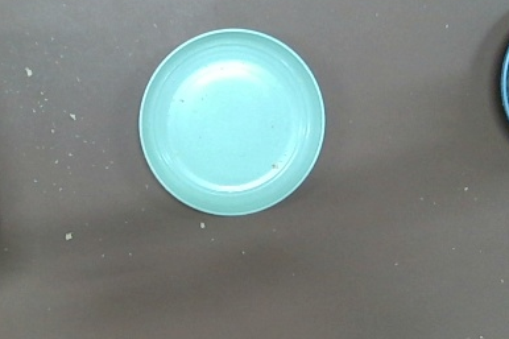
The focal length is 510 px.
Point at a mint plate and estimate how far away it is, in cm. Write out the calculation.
Position in the image: (232, 122)
Edges: (137, 122), (325, 122)
Apparent span = 325 - 137 = 188 px
Actual span ≈ 20.3 cm
Distance from the camera = focal length * actual span / apparent span = 510 * 20.3 / 188 = 55.1 cm
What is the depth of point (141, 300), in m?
0.595
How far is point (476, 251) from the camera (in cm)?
60.8
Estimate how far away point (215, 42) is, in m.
0.539
